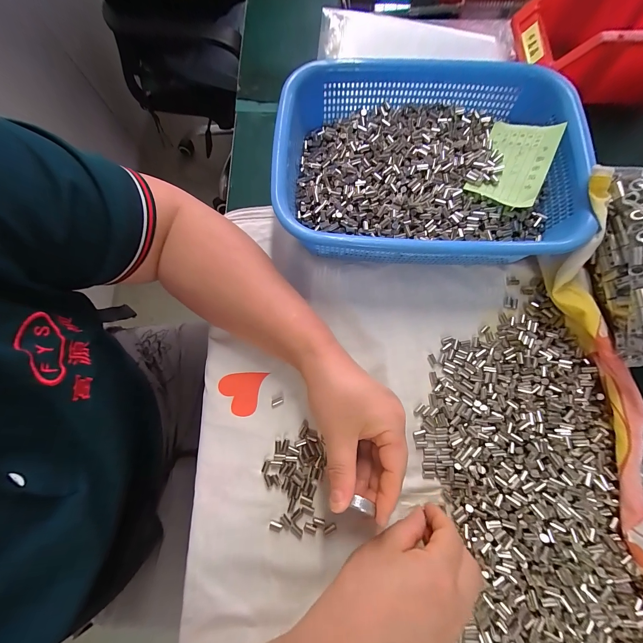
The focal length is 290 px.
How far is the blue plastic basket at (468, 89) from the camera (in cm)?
30.0
